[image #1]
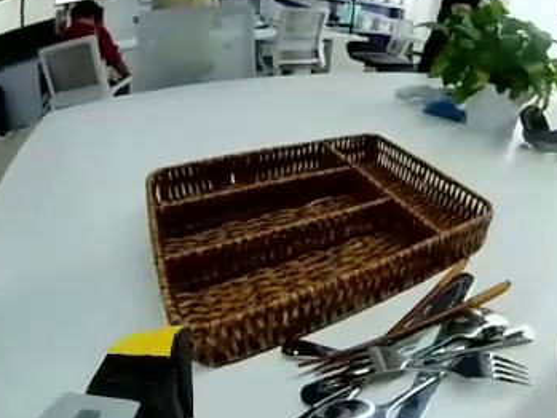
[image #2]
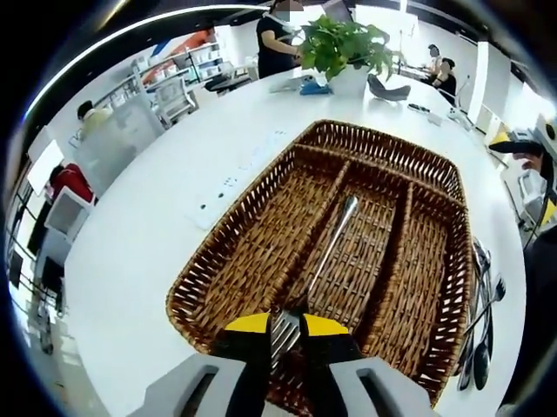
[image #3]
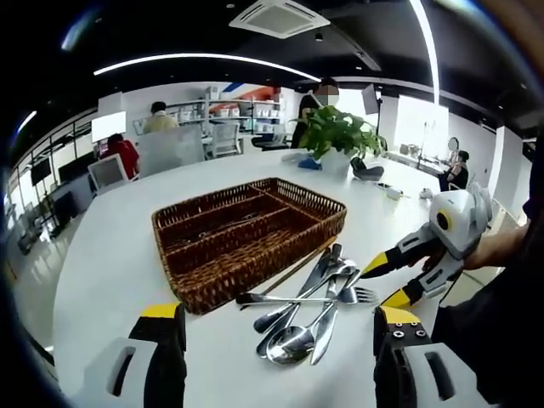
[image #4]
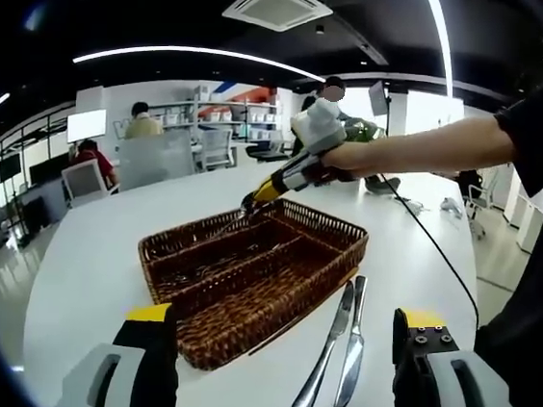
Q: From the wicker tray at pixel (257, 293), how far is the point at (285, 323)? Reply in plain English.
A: The real-world distance between the wicker tray at pixel (257, 293) and the point at (285, 323) is approximately 6.3 centimetres.
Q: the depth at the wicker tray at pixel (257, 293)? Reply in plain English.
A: The depth at the wicker tray at pixel (257, 293) is 26.5 centimetres.
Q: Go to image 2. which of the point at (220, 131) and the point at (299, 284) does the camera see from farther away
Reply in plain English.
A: Of the two, the point at (220, 131) and the point at (299, 284), the farther is the point at (220, 131).
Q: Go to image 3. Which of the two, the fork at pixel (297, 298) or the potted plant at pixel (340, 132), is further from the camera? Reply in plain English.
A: In terms of distance to the camera, between the fork at pixel (297, 298) and the potted plant at pixel (340, 132) the larger belongs to the potted plant.
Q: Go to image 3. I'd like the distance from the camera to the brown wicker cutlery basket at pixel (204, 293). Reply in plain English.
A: The distance between the lens and the brown wicker cutlery basket at pixel (204, 293) is 18.3 centimetres.
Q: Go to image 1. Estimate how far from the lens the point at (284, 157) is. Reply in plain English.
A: The point at (284, 157) lies at roughly 46.9 centimetres from the camera.
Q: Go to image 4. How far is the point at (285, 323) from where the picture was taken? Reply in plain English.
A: The point at (285, 323) lies at roughly 21.8 centimetres from the camera.
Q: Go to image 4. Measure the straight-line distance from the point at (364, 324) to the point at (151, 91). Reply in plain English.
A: The distance from the point at (364, 324) to the point at (151, 91) is 512.1 centimetres.
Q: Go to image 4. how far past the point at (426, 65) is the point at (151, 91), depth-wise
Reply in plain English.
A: Measured from the camera, the point at (151, 91) sits behind the point at (426, 65) by 110.7 centimetres.
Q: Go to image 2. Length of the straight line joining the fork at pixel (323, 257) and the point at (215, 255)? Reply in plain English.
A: The vector from the fork at pixel (323, 257) to the point at (215, 255) has a length of 11.5 centimetres.
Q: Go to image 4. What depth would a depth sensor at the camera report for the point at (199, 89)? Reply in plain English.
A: The point at (199, 89) appears at a camera distance of 383.9 centimetres.
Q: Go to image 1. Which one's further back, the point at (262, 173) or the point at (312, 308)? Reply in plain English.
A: Given the point at (262, 173) and the point at (312, 308), the farther one from the lens is the point at (262, 173).
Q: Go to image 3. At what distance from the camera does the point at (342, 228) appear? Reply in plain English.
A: The point at (342, 228) appears at a camera distance of 37.6 centimetres.
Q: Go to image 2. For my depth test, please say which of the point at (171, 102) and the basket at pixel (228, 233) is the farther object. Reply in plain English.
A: When the point at (171, 102) and the basket at pixel (228, 233) are compared by camera distance, the farther is the point at (171, 102).
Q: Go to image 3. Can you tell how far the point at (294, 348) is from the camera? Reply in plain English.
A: The image puts the point at (294, 348) at a depth of 14.4 centimetres.
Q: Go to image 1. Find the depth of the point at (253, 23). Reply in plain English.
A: The distance between the lens and the point at (253, 23) is 108.9 centimetres.
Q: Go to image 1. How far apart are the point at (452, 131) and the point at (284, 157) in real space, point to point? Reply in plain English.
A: The point at (284, 157) lies at a distance from the point at (452, 131) of about 44.2 centimetres.
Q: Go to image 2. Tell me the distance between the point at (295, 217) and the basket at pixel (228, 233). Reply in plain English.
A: As the crow flies, the point at (295, 217) to the basket at pixel (228, 233) is 8.0 centimetres.
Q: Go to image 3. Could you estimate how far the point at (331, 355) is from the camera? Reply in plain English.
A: The estimated depth of the point at (331, 355) from the camera is 15.5 centimetres.
